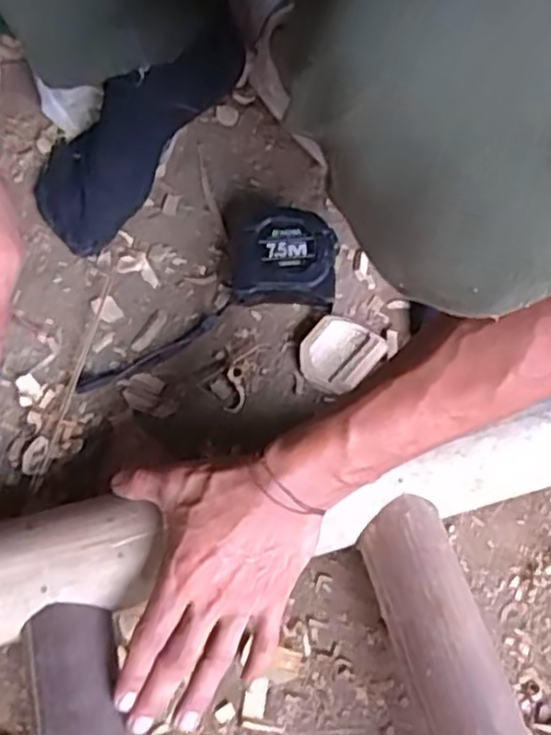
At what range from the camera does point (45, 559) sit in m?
0.438

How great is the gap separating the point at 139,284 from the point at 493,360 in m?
0.354

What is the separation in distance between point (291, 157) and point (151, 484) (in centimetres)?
35.4

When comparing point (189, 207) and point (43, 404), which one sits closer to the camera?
point (43, 404)

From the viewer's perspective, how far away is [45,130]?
0.652 m

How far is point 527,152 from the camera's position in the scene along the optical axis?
6.95 inches

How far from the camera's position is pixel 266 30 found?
609 mm

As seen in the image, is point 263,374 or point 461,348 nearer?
point 461,348

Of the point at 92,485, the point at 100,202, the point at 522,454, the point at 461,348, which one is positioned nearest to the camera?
the point at 461,348

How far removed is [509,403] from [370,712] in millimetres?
256

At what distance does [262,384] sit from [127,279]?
15.0cm

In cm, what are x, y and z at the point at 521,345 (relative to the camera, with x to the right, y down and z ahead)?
(11.8, -1.0, 33.3)

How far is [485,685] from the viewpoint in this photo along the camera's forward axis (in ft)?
1.337

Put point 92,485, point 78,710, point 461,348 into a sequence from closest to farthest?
point 461,348 < point 78,710 < point 92,485

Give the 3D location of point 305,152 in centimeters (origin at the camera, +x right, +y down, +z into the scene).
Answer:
(2.8, -19.9, 65.3)

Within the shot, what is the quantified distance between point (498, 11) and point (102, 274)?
48.2cm

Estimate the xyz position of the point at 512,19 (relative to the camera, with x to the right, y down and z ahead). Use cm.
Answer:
(5.6, -8.2, 16.5)

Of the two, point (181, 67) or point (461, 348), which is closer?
point (461, 348)

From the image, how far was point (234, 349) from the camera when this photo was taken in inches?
22.86

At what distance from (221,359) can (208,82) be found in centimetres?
22.8

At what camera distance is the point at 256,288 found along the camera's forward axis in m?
0.567

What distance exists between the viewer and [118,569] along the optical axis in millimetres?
439

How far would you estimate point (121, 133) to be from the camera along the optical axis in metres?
0.571
